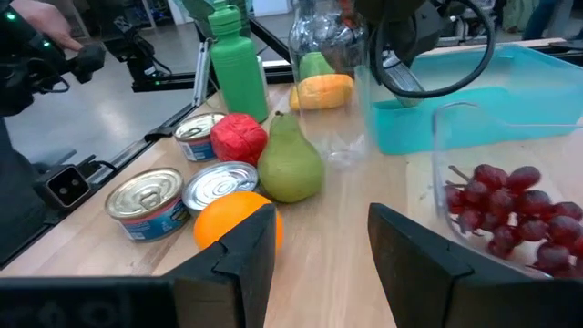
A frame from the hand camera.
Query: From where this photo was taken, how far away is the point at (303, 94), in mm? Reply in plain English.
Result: It's about 337 mm away.
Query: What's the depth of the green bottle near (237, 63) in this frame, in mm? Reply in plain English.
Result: It's roughly 457 mm from the lens.
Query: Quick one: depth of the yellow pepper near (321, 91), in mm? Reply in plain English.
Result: It's about 323 mm away.
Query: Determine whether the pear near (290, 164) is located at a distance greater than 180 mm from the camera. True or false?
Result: true
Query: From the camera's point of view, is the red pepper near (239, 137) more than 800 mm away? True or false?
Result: false
